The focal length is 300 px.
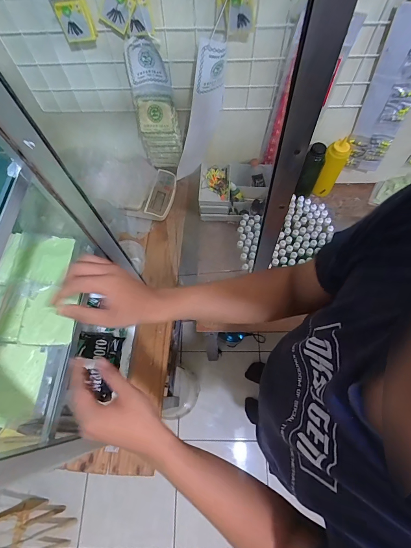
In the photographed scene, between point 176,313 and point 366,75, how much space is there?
0.649 metres

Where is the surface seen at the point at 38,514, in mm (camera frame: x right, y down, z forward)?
(-669, 964, 1188)

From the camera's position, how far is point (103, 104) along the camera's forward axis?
2.344 ft

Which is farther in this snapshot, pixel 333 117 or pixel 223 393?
pixel 223 393

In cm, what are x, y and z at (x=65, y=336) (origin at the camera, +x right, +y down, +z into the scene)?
(-22.0, 9.8, 46.6)

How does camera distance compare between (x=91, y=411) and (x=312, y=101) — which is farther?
(x=312, y=101)

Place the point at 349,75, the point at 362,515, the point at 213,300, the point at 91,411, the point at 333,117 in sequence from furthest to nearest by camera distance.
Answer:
the point at 333,117 → the point at 349,75 → the point at 213,300 → the point at 91,411 → the point at 362,515

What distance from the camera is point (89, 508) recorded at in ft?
3.959

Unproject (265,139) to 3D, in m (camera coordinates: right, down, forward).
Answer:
(0.159, -0.358, 0.788)

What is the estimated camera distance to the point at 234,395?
1399 millimetres

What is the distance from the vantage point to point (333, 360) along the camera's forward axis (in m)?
0.312

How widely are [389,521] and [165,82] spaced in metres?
0.772

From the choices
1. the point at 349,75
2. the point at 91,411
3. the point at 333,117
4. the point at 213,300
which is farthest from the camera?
the point at 333,117

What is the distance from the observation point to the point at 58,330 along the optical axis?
18.37 inches

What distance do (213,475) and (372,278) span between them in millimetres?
307

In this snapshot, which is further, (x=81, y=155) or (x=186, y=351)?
(x=186, y=351)

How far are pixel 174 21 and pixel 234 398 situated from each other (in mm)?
1363

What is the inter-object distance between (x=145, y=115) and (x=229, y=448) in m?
1.350

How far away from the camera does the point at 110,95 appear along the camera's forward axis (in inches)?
27.46

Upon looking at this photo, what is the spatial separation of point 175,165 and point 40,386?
25.42 inches

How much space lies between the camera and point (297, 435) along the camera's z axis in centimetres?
33.1

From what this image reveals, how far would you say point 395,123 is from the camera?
698 mm

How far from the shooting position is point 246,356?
146.9cm
